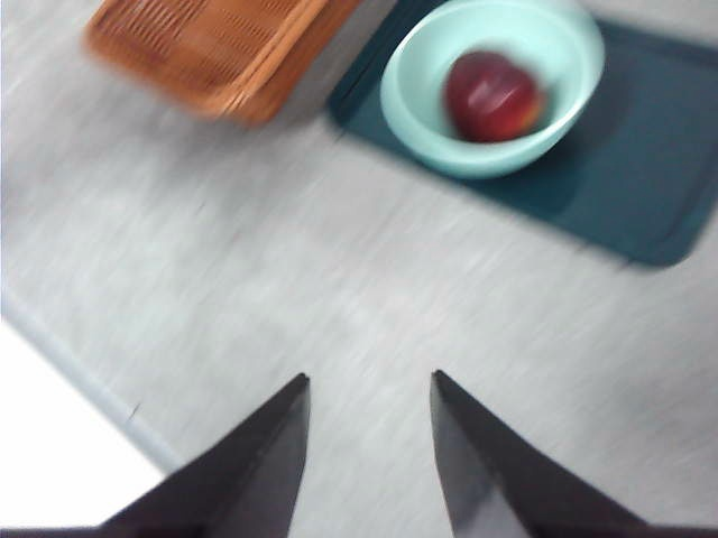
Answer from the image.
Operator: If the camera panned left, would the plum's distance from the centre of the view grow?
Robot: Yes
Operator: If air were blown at the plum from the outside inward toward the photo's middle, which way would the plum be pushed, left or right?
Robot: Left
